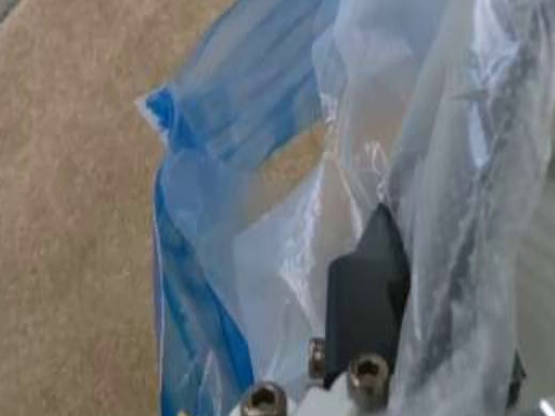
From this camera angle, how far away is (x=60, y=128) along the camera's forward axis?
54.6 cm

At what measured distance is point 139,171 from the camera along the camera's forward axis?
529 mm

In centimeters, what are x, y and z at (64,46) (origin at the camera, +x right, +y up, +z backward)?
(-21.5, 12.3, -58.1)

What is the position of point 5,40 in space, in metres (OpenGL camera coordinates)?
(-0.272, 0.127, -0.583)

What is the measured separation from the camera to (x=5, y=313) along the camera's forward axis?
1.567 ft

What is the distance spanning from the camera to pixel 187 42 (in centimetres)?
58.6

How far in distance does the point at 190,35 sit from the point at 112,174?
14.6 cm

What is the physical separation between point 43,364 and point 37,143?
0.166m

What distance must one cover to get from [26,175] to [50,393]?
0.162 m

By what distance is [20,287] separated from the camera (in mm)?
486

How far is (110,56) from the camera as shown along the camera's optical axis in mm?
578

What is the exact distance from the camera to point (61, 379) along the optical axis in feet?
1.498

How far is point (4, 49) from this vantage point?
0.578m
